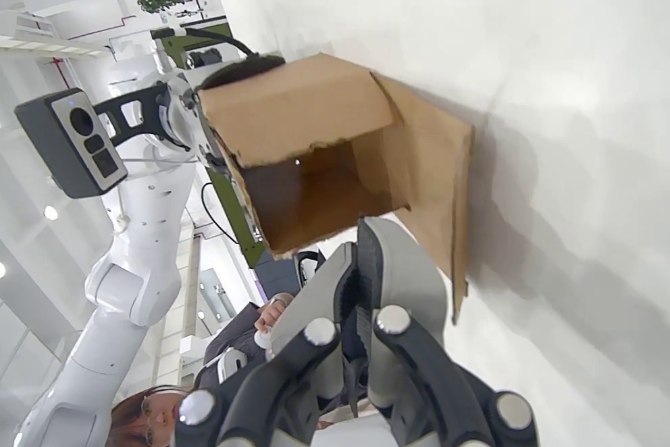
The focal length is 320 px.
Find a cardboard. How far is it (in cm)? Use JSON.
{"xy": [323, 141], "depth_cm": 13.5}
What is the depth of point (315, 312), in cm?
9.9
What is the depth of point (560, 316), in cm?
9.6
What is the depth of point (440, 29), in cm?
9.9
